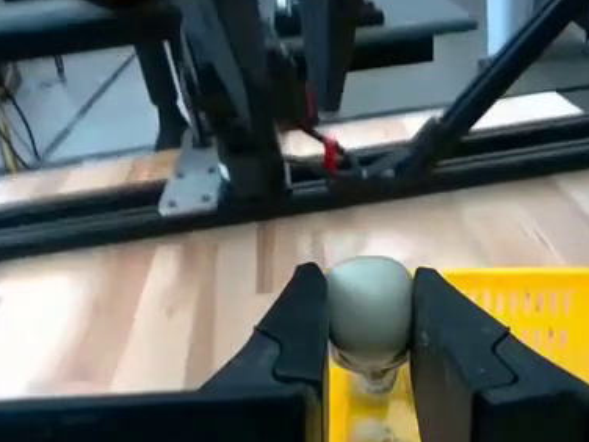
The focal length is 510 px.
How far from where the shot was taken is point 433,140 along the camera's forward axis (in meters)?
0.419

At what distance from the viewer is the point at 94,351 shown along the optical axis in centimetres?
34.8

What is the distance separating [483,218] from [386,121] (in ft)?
0.737

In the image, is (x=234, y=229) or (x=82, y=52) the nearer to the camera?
(x=234, y=229)

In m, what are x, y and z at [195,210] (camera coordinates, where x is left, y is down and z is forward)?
(0.084, -0.009, 0.441)

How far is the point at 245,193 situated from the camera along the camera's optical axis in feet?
1.448

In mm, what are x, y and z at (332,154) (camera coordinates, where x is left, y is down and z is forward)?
(-35, -60, 454)

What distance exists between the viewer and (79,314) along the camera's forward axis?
38.3 cm

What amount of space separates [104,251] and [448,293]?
1.330ft

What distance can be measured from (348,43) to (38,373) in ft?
0.962

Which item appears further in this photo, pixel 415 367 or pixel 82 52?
pixel 82 52

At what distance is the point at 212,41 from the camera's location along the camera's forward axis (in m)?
0.182

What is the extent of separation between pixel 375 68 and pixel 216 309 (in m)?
0.495

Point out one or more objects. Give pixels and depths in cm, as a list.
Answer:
- tan-grey trinket (368,303): 9.0 cm

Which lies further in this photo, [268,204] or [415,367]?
[268,204]

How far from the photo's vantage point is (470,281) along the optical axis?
27.1 cm

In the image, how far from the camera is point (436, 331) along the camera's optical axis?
0.076 m

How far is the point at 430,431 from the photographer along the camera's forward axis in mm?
66
